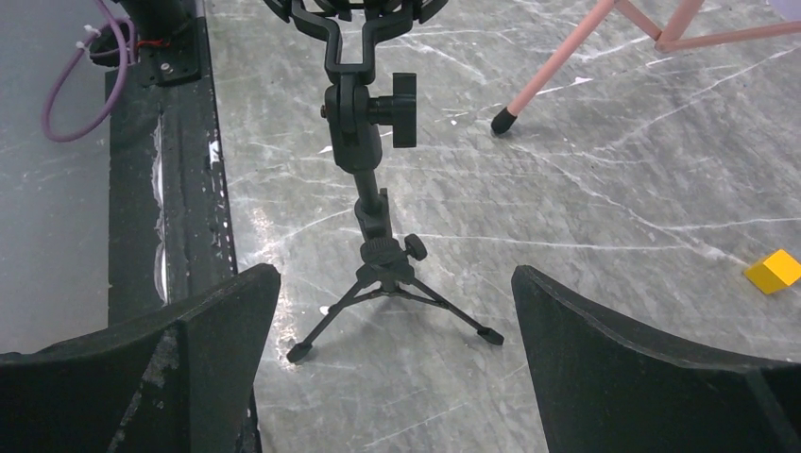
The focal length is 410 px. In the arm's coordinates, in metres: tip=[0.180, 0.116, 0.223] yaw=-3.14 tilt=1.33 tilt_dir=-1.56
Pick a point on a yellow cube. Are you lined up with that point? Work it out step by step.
Yellow cube: at (775, 273)
Going straight down, the gripper lands at: (413, 362)
Offset right in the image ≈ 0.307 m
Offset up in the image ≈ 0.067 m
Image right, in the arm's axes = (cos(yaw), sin(yaw)) = (cos(-3.14), sin(-3.14)) = (-1.000, -0.002)
Image up, in the arm's axes = (-sin(yaw), cos(yaw)) = (0.002, -1.000)
Move = offset right × image right + offset up × image up = 0.307 × (-1.000, -0.002) + 0.067 × (0.002, -1.000) = (-0.307, -0.068) m
New position = tip + move = (0.180, 0.116) + (-0.307, -0.068) = (-0.127, 0.048) m
Distance to move = √((-0.307)² + (-0.068)²) = 0.314 m
Lined up (within 0.02 m)? 0.314 ≥ 0.02, so no
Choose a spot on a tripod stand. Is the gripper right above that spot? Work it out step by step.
Tripod stand: at (354, 112)
Going straight down, the gripper lands at: (413, 362)
Offset right in the image ≈ -0.014 m
Offset up in the image ≈ 0.056 m
Image right, in the arm's axes = (cos(yaw), sin(yaw)) = (cos(-3.14), sin(-3.14)) = (-1.000, -0.002)
Image up, in the arm's axes = (-sin(yaw), cos(yaw)) = (0.002, -1.000)
Move = offset right × image right + offset up × image up = -0.014 × (-1.000, -0.002) + 0.056 × (0.002, -1.000) = (0.014, -0.056) m
New position = tip + move = (0.180, 0.116) + (0.014, -0.056) = (0.194, 0.060) m
Distance to move = √(0.014² + (-0.056)²) = 0.058 m
Lined up (within 0.02 m)? 0.058 ≥ 0.02, so no
